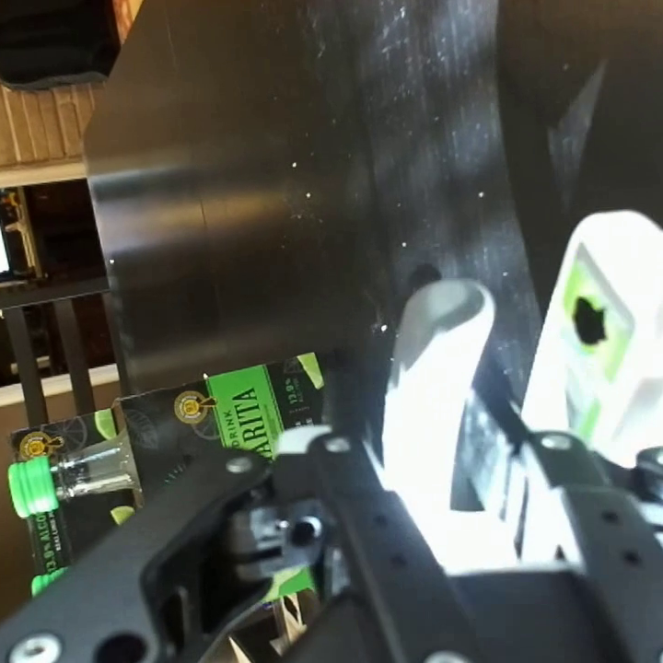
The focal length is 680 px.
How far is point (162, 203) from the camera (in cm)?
70.6
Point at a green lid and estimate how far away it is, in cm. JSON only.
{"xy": [29, 475], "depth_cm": 31.4}
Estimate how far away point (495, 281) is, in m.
0.218
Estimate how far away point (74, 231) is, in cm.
440.6
